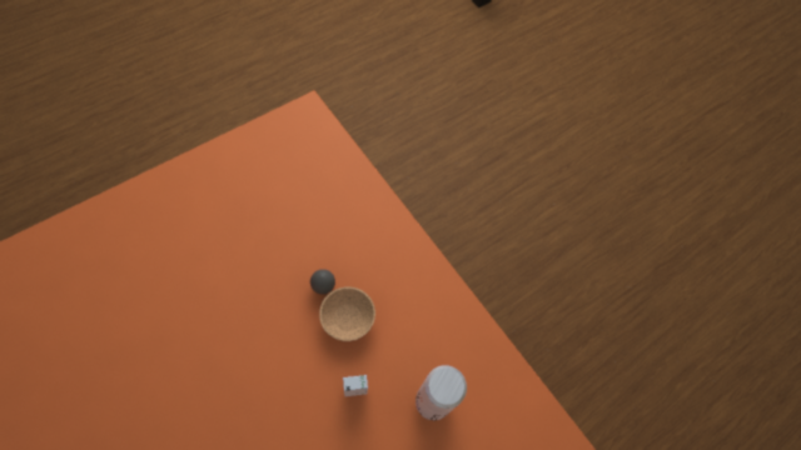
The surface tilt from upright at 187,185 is 90 degrees.
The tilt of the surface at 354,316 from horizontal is 2 degrees.
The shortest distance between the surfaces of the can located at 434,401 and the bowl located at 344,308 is 112 mm.
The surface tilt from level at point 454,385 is 0 degrees.
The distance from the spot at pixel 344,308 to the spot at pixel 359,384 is 136 mm.
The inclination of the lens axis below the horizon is 64 degrees.
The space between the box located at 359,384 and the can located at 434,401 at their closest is 72 mm.
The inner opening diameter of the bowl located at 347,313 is 79 mm.
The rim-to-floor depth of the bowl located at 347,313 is 23 mm.
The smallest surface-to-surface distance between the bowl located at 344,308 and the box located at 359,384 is 57 mm.
